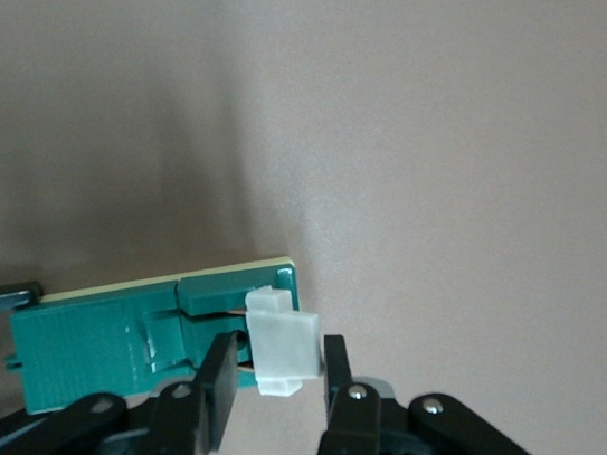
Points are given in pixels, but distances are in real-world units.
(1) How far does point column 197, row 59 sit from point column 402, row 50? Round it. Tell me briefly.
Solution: Roughly 0.10 m in a straight line.
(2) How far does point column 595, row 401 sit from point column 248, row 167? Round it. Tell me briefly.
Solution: Roughly 0.25 m in a straight line.
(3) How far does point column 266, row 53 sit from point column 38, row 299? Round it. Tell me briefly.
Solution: Roughly 0.15 m in a straight line.
